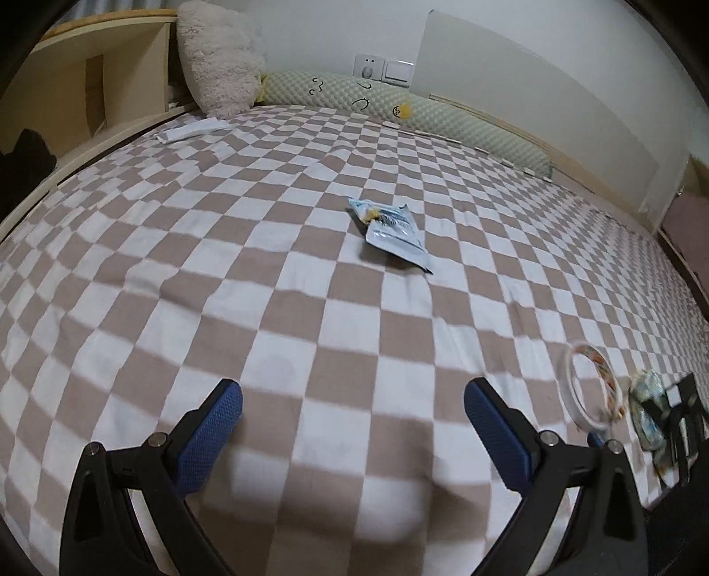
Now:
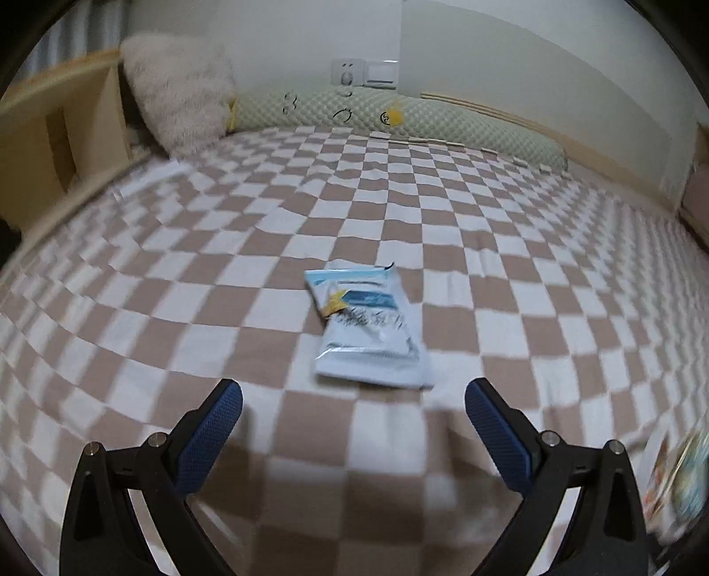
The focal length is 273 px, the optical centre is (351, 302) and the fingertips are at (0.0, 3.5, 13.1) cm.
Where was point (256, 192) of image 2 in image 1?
[294, 151]
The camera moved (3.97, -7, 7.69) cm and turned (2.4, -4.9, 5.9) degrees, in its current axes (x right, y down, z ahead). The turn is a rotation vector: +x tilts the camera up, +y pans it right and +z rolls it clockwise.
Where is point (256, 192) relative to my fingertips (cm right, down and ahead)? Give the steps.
In image 1: (294, 151)
Lens distortion: large, but it has little effect on this depth
Corrected for the turn = (294, 151) rotated by (-2.4, 4.9, -5.9) degrees = (305, 173)
Disparity in x = 305 - 256 = 49 px
Pixels from centre = 305 - 351 = -46 px
Depth = (focal length × move right - pixels from centre × move ahead) / disparity = (273 × 3.97 - (-46) × 7.69) / 49 = (1083.81 - (-353.74)) / 49 = 1437.55 / 49 = 29.3 cm
Right of the camera ≈ -11.3 cm
Down from the camera ≈ -13.1 cm
From the fingertips = (right, down, depth) - fingertips = (-11.3, -13.1, 29.3) - (0.0, 3.5, 13.1) = (-11.3, -16.6, 16.2) cm
If I closed now, would that point be between the fingertips? no
